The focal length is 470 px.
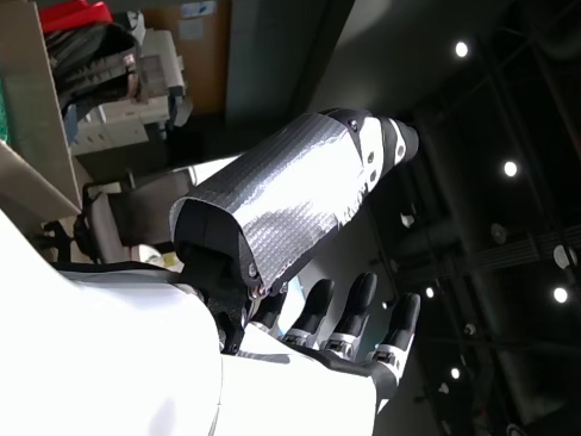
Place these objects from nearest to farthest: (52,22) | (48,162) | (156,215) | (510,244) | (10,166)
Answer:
(10,166) → (48,162) → (52,22) → (156,215) → (510,244)

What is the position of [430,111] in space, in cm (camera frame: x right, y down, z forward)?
(135.8, -103.4, 444.9)

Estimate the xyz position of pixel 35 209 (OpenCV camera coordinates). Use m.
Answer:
(-0.200, -0.007, 0.377)

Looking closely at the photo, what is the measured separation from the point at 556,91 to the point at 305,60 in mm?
1911

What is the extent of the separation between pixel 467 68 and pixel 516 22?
0.616m

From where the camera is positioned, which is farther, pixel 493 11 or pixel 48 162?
pixel 493 11

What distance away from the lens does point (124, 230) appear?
2707 millimetres

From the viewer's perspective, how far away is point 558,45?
10.031ft

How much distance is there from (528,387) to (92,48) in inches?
169.28

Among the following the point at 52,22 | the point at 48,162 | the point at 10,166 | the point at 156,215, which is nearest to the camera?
the point at 10,166

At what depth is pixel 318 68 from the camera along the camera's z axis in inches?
143.63

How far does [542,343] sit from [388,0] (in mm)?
2959

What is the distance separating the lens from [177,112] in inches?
156.75

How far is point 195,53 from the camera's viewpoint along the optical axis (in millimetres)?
3783

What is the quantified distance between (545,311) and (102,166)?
4.046 metres

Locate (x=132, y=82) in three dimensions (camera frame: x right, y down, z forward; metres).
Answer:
(-0.443, -0.381, 1.338)

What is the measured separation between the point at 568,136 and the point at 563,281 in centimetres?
111.5

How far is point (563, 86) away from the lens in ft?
10.203

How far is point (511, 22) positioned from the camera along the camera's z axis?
337.3cm

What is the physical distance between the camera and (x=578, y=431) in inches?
141.40

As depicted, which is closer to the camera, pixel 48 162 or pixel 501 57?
pixel 48 162

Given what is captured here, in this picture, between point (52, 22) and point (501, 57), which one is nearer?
point (52, 22)

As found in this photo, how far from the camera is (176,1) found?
8.565 ft
